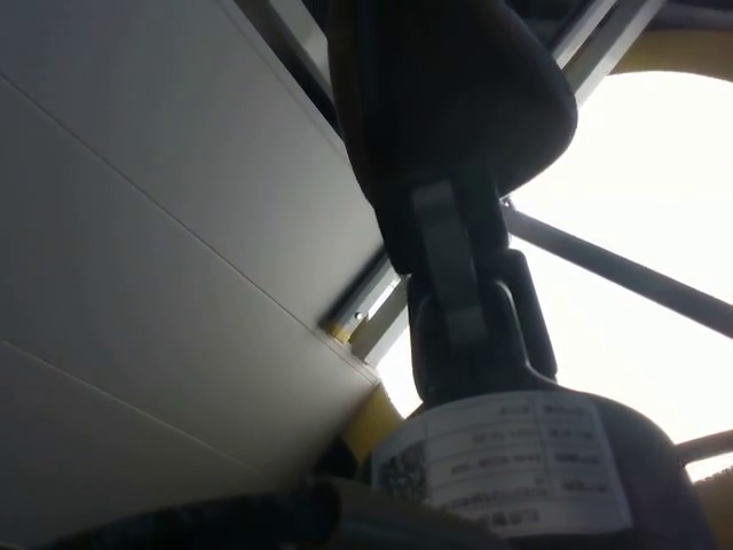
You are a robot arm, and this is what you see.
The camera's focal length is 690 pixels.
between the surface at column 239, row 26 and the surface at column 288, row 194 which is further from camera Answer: the surface at column 288, row 194
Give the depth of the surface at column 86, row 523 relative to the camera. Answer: approximately 5.9 ft
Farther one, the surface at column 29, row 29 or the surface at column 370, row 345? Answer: the surface at column 370, row 345
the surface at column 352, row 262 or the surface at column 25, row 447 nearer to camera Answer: the surface at column 25, row 447
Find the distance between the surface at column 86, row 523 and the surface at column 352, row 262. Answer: approximately 3.3 ft
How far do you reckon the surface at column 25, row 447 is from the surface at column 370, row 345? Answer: approximately 3.3 ft
